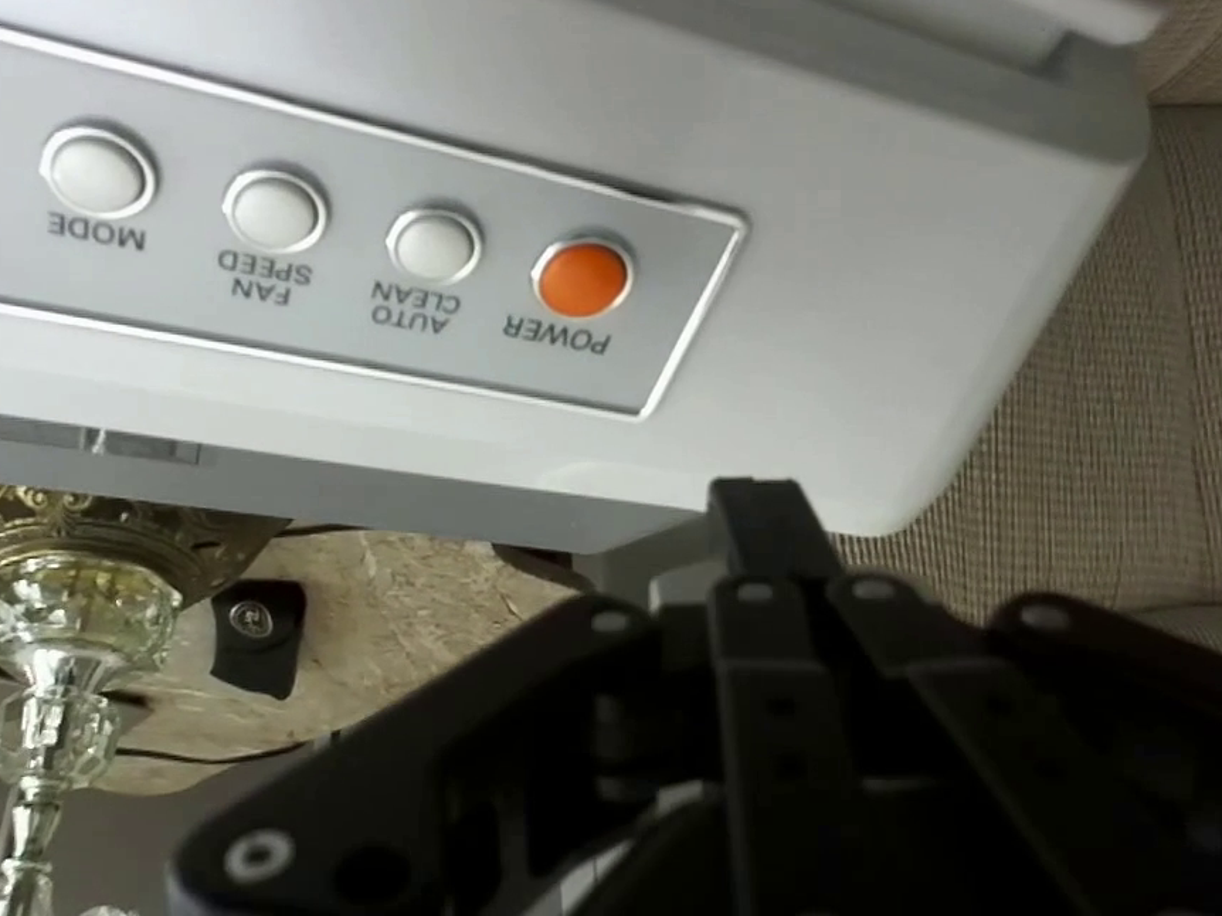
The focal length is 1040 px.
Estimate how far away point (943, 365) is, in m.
0.209
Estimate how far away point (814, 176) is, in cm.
17.4
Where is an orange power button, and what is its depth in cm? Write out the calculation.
Position in the image: (583, 277)
Edges: (535, 288), (632, 268)
Apparent span = sqrt((632 - 535)^2 + (288 - 268)^2) = 99 px
True span ≈ 1.7 cm
Depth = focal length * true span / apparent span = 1040 * 1.7 / 99 = 17.9 cm
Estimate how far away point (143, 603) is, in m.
0.643
